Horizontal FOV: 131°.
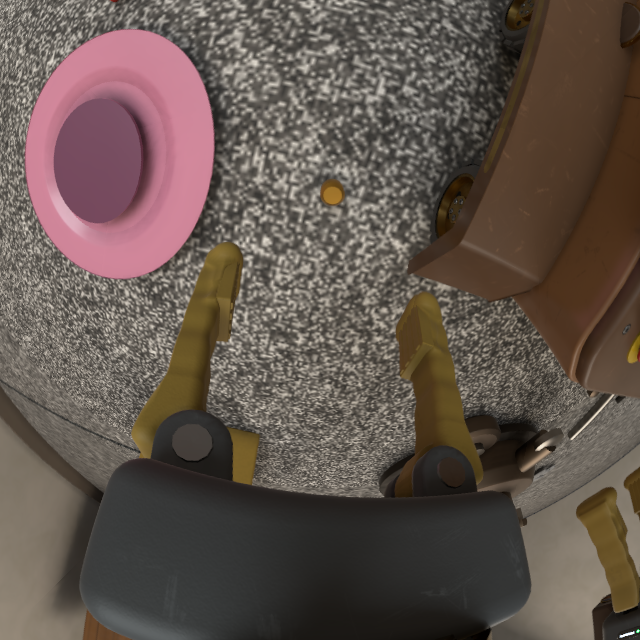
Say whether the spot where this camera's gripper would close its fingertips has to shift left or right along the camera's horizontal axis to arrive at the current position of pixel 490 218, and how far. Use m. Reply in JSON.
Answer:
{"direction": "right", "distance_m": 0.096}

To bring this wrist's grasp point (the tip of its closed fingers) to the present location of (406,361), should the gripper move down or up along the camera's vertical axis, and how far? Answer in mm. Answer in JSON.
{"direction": "down", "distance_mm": 31}

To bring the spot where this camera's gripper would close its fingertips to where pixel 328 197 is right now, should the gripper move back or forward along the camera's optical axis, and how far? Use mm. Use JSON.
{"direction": "forward", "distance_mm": 92}

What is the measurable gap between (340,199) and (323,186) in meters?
0.02

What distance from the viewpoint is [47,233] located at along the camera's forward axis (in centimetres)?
24.2

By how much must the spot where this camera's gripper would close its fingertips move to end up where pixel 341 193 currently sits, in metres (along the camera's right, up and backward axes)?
(0.016, 0.096, -0.089)

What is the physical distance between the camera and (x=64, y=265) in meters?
0.29

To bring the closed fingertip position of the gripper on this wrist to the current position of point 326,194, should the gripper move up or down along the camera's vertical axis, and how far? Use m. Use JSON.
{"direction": "up", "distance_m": 0.095}

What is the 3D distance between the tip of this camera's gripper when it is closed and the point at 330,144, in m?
0.17

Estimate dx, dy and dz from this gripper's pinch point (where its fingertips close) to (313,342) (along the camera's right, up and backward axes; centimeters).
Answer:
(-1.1, -4.3, -23.3)

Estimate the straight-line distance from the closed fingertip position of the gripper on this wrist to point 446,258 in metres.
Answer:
0.09

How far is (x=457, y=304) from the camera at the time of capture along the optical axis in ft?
1.06

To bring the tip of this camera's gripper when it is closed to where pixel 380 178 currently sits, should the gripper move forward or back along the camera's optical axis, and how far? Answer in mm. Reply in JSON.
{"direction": "forward", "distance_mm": 104}

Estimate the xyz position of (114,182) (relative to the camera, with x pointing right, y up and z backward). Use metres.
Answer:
(-0.213, 0.142, -0.211)

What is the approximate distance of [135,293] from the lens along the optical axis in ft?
1.06

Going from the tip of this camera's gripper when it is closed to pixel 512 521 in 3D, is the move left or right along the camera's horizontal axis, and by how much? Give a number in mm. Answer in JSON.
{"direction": "right", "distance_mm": 39}

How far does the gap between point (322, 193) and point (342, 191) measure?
0.02 m

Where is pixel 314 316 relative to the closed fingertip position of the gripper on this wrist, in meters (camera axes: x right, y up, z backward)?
(-0.009, -0.009, -0.206)

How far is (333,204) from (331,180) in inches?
0.99

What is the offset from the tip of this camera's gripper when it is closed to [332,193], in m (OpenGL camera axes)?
(0.008, 0.096, -0.090)
